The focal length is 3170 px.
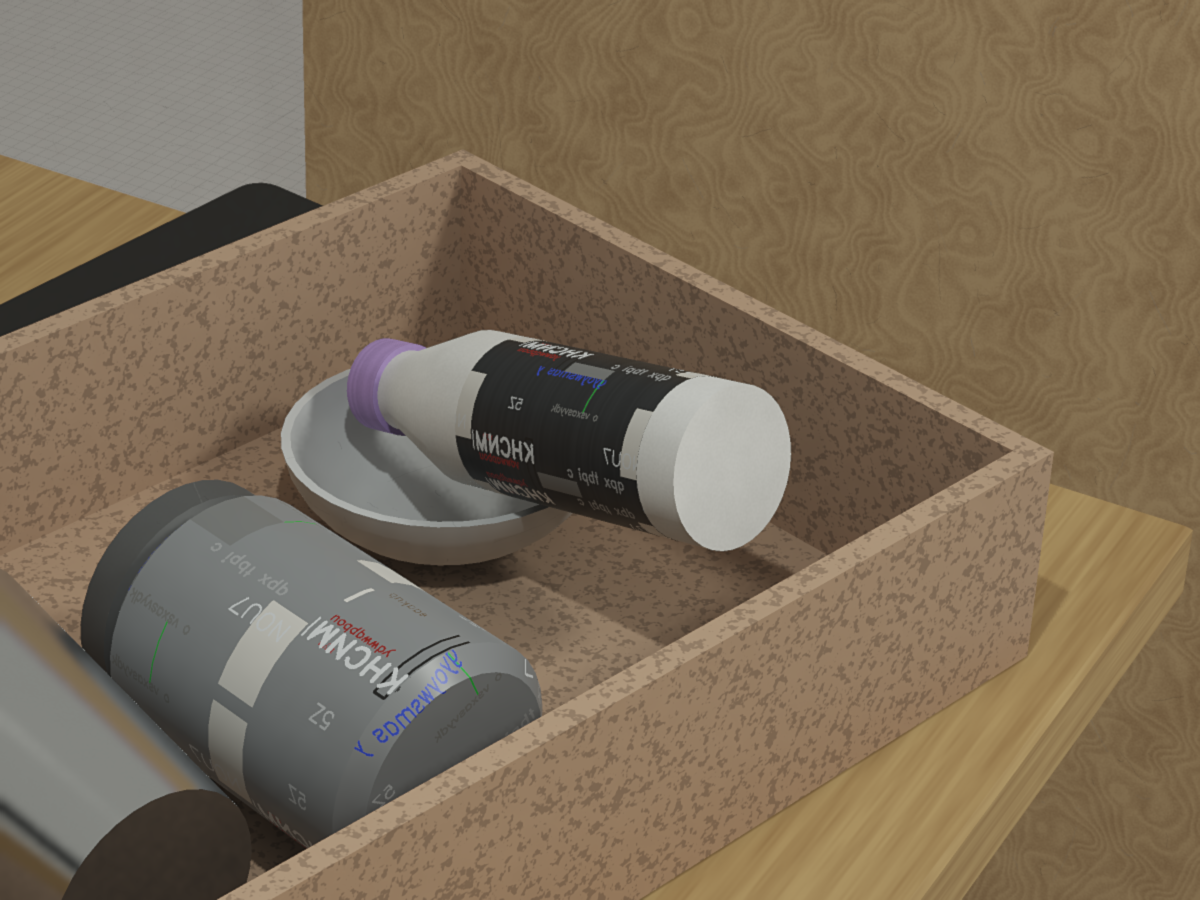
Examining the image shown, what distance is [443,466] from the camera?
98.6 cm

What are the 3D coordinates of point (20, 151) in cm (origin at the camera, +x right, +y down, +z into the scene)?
(-51.3, -26.4, 280.3)

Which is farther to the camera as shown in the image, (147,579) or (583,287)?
(583,287)

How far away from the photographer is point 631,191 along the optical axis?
1432 mm

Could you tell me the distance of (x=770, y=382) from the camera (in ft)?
3.315

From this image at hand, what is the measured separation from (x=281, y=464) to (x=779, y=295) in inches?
16.31

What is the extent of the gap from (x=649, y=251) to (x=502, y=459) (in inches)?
4.52

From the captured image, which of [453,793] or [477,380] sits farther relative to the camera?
[477,380]

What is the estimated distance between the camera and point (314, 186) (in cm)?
152.5

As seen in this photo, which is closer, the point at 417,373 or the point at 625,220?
the point at 417,373

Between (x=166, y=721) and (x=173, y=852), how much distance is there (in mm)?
89

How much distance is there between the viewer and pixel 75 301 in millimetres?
1148

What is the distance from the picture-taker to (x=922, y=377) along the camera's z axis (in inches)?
55.10

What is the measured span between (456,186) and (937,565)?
0.836ft

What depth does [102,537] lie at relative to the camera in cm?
101.5

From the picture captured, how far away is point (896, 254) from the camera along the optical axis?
1376 millimetres

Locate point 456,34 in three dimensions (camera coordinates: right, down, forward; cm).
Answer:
(-6.5, -18.9, 144.0)

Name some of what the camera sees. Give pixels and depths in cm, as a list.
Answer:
- jar (294, 658): 84.8 cm
